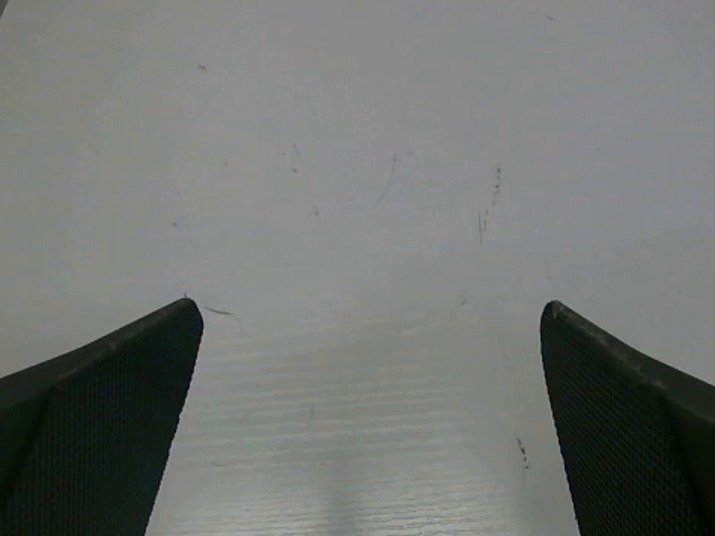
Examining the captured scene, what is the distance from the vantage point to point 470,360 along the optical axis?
0.239 metres

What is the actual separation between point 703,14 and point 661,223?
0.147 meters

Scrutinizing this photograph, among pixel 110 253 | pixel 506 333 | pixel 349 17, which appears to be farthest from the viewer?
pixel 349 17

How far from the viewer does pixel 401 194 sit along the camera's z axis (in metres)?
0.284

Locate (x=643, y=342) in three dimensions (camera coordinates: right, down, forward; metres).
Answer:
(0.114, 0.030, 0.231)

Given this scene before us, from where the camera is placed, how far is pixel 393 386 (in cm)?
23.9

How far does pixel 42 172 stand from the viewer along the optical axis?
1.080ft

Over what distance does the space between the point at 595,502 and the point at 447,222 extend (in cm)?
17.8

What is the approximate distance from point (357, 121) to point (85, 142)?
154mm

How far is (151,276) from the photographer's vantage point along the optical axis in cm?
28.3

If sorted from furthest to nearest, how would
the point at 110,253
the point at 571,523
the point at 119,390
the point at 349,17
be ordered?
1. the point at 349,17
2. the point at 110,253
3. the point at 571,523
4. the point at 119,390

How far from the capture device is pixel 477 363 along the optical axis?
0.238 meters

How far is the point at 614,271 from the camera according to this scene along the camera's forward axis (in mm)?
247

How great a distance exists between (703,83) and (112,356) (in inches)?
12.06

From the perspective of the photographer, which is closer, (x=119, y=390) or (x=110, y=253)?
(x=119, y=390)

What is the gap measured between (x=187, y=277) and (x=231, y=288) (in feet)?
0.075

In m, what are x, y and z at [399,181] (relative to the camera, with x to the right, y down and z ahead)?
(0.021, -0.042, 0.288)

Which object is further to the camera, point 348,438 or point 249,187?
point 249,187

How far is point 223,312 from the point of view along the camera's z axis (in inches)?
10.55

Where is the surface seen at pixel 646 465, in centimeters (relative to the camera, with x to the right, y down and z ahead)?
(4.2, 2.9, 8.5)

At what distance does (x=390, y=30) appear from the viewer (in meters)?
0.343

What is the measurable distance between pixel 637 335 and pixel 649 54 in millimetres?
165

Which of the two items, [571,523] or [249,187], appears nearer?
[571,523]
